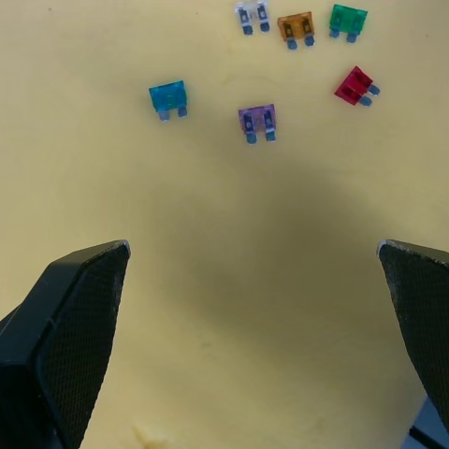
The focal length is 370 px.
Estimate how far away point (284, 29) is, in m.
0.200
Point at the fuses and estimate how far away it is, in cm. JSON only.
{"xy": [257, 121], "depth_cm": 18.9}
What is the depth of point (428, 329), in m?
0.080
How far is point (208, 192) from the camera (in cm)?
18.4
